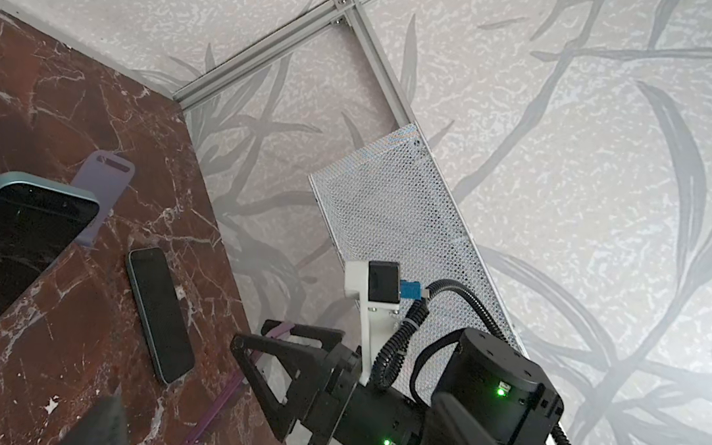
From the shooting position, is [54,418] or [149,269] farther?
[149,269]

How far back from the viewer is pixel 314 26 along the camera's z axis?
77.3 cm

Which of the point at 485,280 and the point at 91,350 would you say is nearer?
the point at 91,350

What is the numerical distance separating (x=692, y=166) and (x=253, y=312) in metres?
0.694

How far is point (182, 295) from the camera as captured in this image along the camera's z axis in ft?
1.899

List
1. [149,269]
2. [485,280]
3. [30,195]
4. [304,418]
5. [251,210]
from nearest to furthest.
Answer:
[30,195]
[304,418]
[149,269]
[485,280]
[251,210]

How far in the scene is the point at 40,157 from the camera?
40.8cm

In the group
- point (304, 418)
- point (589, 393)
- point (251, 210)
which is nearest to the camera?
point (304, 418)

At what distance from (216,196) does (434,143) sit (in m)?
0.409

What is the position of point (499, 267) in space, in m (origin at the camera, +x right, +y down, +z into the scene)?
(0.211, 0.059, 0.747)

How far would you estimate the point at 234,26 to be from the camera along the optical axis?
717mm

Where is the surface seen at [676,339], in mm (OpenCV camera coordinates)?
(419, 140, 710)

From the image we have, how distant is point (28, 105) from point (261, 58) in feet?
1.490

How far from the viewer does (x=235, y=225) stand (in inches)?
32.10

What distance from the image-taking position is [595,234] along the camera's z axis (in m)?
0.726

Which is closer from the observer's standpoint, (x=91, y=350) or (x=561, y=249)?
(x=91, y=350)

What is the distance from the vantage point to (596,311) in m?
0.725

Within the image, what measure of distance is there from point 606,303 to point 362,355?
1.608 ft

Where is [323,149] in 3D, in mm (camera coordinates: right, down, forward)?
(-63, -124, 790)

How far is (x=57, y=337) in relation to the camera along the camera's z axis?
1.201ft

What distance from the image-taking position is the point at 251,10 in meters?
0.698

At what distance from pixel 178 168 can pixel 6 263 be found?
0.473m

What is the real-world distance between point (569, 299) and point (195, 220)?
0.572 metres
